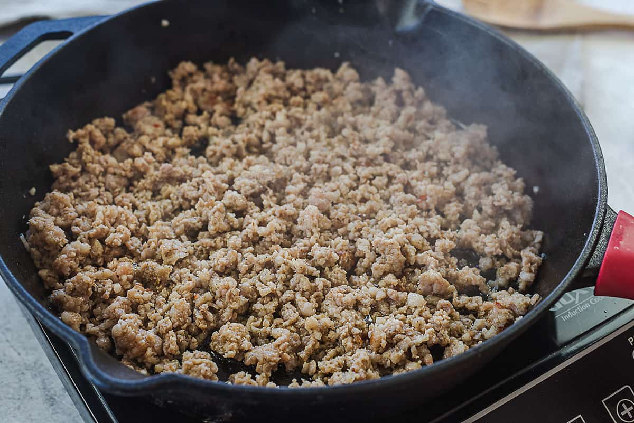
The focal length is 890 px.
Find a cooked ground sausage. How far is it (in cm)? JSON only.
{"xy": [285, 229], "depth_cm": 43.9}
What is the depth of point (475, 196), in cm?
45.8
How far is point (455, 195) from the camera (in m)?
0.464
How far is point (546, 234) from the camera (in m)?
0.445
